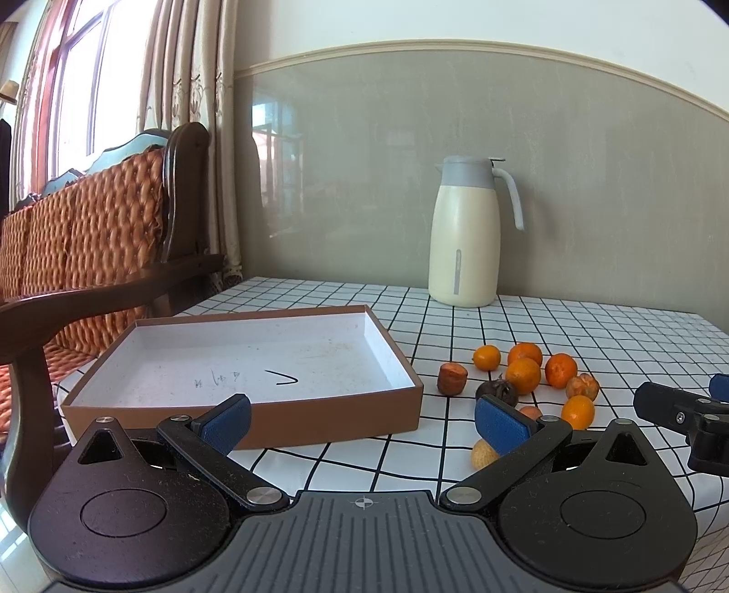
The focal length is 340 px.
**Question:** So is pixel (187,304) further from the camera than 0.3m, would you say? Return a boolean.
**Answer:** True

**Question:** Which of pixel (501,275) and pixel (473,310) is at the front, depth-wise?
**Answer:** Pixel (473,310)

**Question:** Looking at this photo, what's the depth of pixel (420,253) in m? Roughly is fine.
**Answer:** Roughly 0.72m

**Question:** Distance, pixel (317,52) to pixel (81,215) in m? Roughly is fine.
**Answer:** Roughly 0.80m

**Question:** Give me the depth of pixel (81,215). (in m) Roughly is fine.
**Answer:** Roughly 0.72m

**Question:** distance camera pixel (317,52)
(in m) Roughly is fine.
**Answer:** Roughly 0.62m

